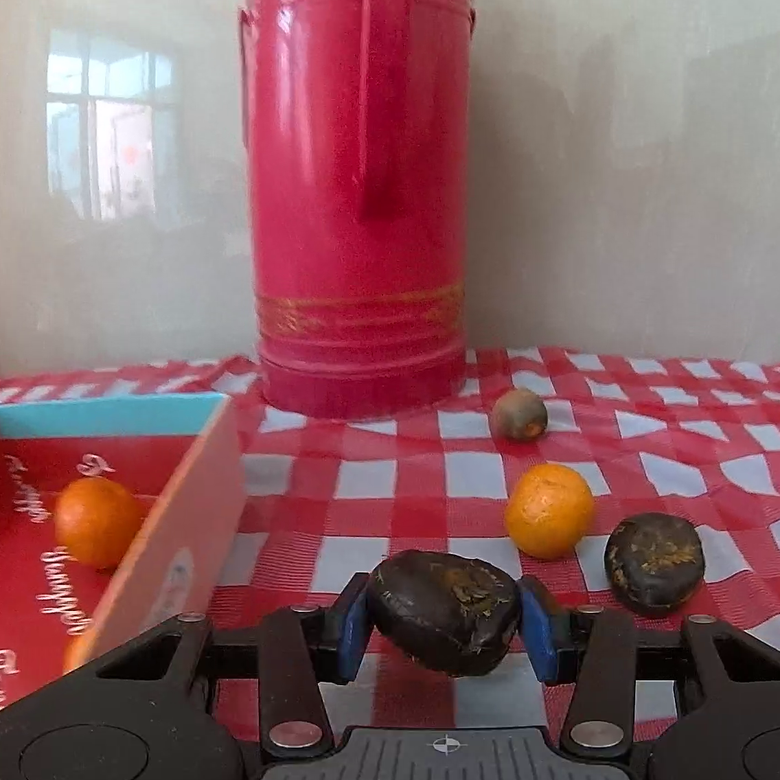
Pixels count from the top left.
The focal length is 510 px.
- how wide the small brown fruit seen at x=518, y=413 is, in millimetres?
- 33 mm.
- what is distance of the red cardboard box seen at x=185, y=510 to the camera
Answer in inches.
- 6.4 in.
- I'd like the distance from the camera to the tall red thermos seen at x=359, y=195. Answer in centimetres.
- 24.0 cm.
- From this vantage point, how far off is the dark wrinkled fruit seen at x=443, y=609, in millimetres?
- 121 mm.
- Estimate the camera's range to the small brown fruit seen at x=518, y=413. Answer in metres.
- 0.287 m.
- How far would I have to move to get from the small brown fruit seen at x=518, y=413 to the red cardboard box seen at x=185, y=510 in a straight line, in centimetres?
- 18.7 cm.
